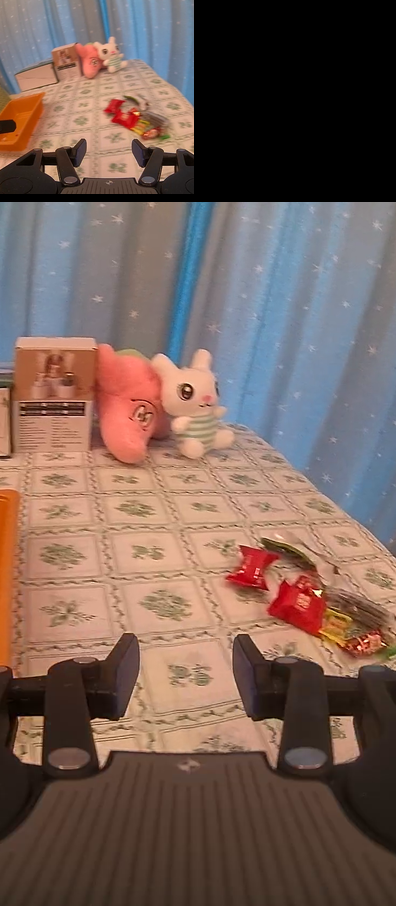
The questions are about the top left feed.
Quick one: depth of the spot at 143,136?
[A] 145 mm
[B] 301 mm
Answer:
[B] 301 mm
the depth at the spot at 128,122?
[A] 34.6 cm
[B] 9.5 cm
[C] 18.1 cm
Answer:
[A] 34.6 cm
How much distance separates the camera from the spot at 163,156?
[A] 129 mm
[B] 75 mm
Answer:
[B] 75 mm
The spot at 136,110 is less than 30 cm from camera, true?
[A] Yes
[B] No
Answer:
[B] No
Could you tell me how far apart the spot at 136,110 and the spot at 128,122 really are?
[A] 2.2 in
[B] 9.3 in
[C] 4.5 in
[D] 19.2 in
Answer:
[A] 2.2 in
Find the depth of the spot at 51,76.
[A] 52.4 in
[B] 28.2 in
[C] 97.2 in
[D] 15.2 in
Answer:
[B] 28.2 in
